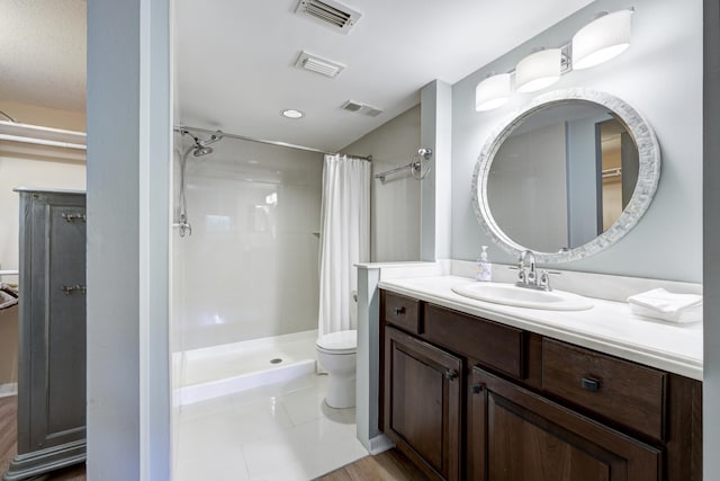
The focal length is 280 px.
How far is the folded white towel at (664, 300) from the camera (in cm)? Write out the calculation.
Opposite edges: (627, 299), (702, 297)
Actual span: about 22.5 cm
Span in the image = sqrt((702 - 627)^2 + (299 - 297)^2) = 75 px
Distance from the camera = focal length * actual span / span in the image = 280 * 22.5 / 75 = 84.0 cm
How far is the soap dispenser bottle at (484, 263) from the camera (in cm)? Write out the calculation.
Opposite edges: (484, 245), (484, 281)
Actual span: about 19.8 cm
Span in the image = 281 - 245 = 36 px
Distance from the camera = focal length * actual span / span in the image = 280 * 19.8 / 36 = 154.0 cm
